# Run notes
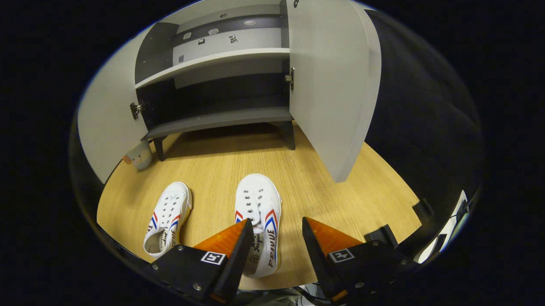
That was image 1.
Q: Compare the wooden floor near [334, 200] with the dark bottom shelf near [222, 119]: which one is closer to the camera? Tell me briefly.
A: The closer one is the wooden floor.
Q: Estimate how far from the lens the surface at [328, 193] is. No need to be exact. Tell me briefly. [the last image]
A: Roughly 26 centimeters.
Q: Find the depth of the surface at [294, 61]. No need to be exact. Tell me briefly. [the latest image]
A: 23 centimeters, roughly.
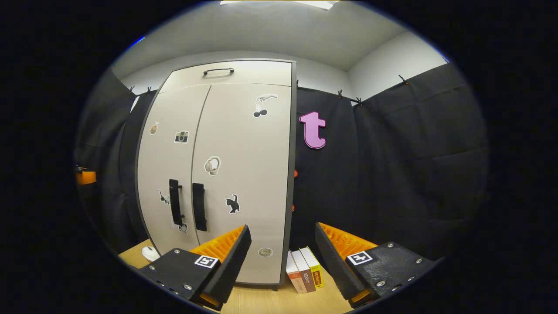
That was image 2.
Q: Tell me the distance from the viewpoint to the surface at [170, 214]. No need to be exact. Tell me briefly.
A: It's about 27 centimeters away.
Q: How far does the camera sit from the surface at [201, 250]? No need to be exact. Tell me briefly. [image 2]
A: About 8 centimeters.
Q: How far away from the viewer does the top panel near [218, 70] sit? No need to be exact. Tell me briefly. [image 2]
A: 34 centimeters from the camera.
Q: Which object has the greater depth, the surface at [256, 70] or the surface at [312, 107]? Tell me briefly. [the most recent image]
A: The farther one is the surface at [312, 107].
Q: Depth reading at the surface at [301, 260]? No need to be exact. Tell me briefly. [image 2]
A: Roughly 39 centimeters from the viewpoint.
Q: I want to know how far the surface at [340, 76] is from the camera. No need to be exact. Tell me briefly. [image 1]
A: Somewhere near 11 centimeters.
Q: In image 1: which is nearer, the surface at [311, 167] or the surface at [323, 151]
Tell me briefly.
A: The surface at [323, 151], I think.
